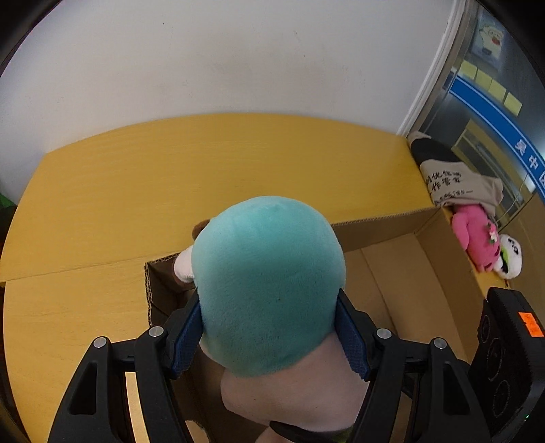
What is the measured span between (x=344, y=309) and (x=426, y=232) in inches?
14.07

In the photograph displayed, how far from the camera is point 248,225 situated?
101 mm

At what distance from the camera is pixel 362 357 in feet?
0.218

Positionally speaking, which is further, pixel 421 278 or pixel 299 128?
pixel 299 128

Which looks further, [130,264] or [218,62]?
[218,62]

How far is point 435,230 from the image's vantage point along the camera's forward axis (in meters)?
0.306

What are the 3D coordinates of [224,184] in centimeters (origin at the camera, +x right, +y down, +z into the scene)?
(-7.5, -8.4, 33.8)

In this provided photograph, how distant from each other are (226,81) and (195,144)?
8.07 inches

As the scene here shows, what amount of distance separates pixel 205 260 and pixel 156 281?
98 millimetres

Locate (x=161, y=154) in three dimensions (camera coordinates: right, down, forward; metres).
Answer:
(-0.217, -0.161, 0.357)

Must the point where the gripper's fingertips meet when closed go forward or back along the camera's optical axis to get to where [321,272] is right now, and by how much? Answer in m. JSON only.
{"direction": "back", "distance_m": 0.032}

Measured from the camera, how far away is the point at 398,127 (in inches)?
27.93

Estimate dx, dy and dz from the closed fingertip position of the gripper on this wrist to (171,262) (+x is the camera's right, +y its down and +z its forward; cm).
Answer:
(-8.2, -1.1, 3.3)

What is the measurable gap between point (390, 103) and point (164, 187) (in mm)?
824

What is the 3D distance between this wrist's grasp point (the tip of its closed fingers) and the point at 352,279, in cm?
18.3

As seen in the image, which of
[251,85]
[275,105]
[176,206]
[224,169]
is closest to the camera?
[176,206]

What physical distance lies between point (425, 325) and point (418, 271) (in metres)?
0.100

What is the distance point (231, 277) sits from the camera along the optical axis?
93 mm

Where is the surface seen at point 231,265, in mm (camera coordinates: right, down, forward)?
(-17, 14, 94)

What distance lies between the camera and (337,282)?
10.5 centimetres

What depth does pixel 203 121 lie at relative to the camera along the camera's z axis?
1.503 feet

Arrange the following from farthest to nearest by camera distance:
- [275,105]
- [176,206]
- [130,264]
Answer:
[275,105] > [176,206] > [130,264]

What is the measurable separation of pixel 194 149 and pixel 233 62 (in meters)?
0.257

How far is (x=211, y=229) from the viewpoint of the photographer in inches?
4.21

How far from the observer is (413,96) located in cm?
56.7

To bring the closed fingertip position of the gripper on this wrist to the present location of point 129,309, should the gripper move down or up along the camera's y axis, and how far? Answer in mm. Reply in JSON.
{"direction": "down", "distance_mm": 53}

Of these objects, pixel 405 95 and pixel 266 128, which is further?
pixel 405 95
